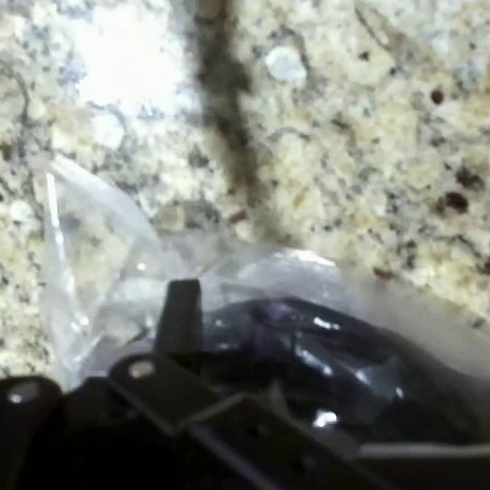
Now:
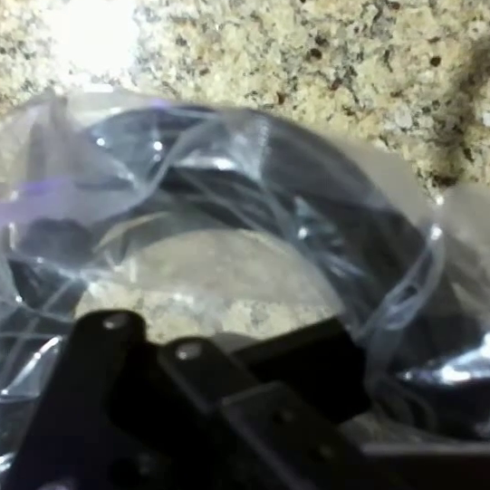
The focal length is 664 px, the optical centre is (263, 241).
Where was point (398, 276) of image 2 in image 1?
moved
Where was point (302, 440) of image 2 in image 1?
on the gripper
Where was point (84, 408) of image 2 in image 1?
on the gripper
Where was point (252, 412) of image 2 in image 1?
on the gripper
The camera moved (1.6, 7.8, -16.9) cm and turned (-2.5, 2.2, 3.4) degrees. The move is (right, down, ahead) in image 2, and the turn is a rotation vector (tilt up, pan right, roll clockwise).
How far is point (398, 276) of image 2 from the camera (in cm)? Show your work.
Match in image 1: it moved, so can't triangulate
Depth by eye: about 13.4 cm
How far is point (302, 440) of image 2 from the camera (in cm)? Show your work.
Match in image 1: it moves with the camera, so can't triangulate
Depth by eye: about 8.8 cm
